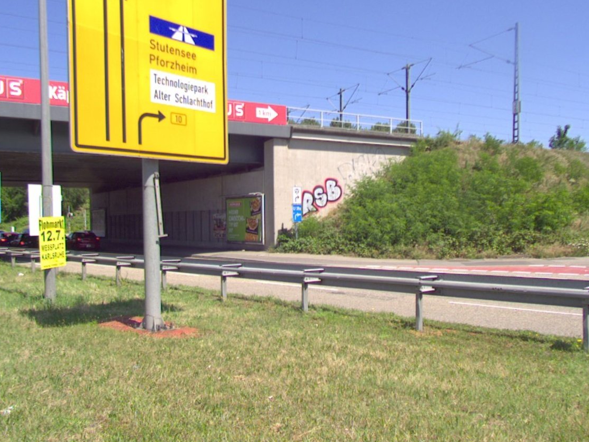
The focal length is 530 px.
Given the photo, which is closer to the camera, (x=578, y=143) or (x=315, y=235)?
(x=315, y=235)

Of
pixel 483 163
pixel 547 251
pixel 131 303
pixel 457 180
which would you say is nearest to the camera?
pixel 131 303

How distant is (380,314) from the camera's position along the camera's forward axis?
31.7 ft

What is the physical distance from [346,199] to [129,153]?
24831 mm

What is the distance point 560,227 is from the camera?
24299 mm

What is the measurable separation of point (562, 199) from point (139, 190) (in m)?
30.3

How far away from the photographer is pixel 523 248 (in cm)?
2386

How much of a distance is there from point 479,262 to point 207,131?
58.7 feet

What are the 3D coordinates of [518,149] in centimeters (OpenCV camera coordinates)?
(1508, -469, 3630)

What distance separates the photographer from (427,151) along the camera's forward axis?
111ft

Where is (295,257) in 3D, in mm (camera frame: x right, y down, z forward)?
(39, 1793, 26484)

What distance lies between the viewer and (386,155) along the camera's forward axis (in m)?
32.6

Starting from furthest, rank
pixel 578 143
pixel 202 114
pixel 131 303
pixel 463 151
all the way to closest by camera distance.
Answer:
pixel 578 143, pixel 463 151, pixel 131 303, pixel 202 114

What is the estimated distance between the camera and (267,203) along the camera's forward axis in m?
29.0

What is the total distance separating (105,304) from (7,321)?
234cm

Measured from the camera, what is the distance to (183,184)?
120ft

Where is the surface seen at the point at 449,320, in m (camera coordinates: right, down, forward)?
(2.62, 1.64, 9.00)

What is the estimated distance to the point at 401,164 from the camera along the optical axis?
98.2 feet

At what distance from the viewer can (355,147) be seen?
31399mm

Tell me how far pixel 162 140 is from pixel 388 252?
18348 millimetres

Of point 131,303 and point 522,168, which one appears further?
point 522,168

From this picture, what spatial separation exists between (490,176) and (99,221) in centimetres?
3589

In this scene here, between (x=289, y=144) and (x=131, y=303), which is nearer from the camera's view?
(x=131, y=303)
